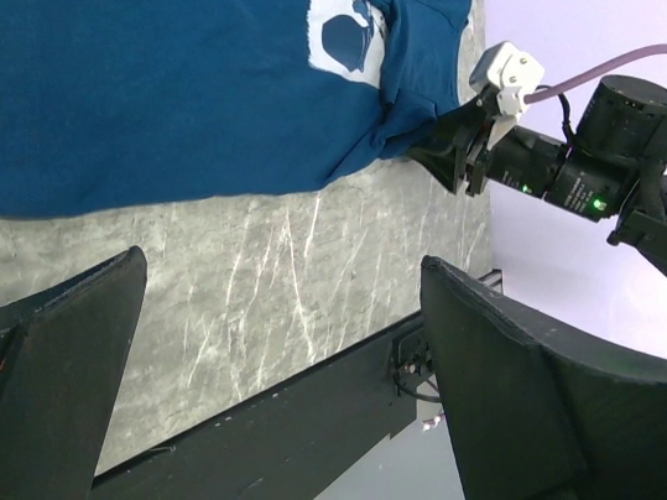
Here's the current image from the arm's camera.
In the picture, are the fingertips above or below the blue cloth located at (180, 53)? below
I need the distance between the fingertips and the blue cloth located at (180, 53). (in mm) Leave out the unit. 232
